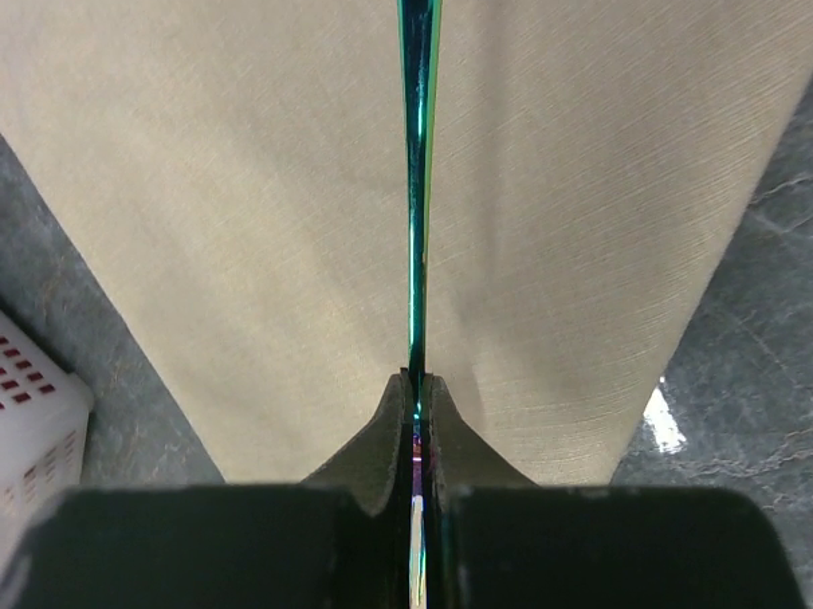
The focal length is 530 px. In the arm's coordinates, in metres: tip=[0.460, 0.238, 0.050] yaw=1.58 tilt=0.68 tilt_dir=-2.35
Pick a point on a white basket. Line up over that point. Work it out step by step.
White basket: at (46, 405)
Spot straight below the gripper: (466, 345)
Error right in the image ~ -0.242 m
Error up in the image ~ -0.083 m
Image right, in the arm's axes = (cos(yaw), sin(yaw)) = (cos(1.58), sin(1.58)) = (-0.009, 1.000)
Image up, in the arm's axes = (-sin(yaw), cos(yaw)) = (-1.000, -0.009)
Move = error right * image right + error up * image up = -0.242 * (-0.009, 1.000) + (-0.083) * (-1.000, -0.009) = (0.085, -0.241) m
Goal = tip + move = (0.460, 0.238) + (0.085, -0.241) = (0.545, -0.003) m
Length of the move = sqrt(0.085**2 + (-0.241)**2) = 0.256 m
Lined up before the move (within 0.02 m)? 0.256 >= 0.02, so no
